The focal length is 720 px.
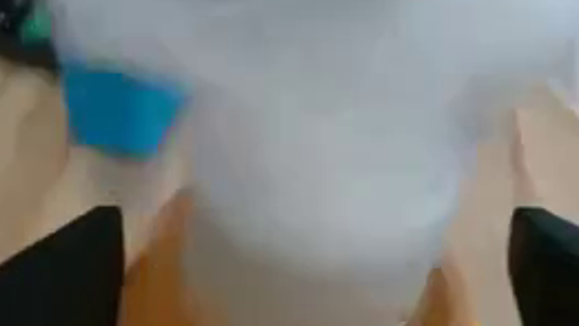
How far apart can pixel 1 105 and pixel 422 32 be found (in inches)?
13.49

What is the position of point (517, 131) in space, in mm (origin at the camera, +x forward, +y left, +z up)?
(402, -126, 18)

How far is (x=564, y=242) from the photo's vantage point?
93mm

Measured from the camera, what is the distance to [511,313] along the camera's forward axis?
1.070 ft

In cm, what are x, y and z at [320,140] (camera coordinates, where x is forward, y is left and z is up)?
(8.4, -0.4, 0.3)

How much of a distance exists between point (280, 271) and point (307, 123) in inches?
0.87

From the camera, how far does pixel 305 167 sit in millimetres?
86

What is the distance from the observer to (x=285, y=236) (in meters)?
0.091

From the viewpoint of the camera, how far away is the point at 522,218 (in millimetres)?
104

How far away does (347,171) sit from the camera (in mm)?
86

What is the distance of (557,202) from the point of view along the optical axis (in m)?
0.370

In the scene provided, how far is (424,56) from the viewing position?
0.079 m

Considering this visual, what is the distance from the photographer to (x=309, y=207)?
89mm

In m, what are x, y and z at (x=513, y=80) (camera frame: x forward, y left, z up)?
(0.086, -0.027, 0.010)
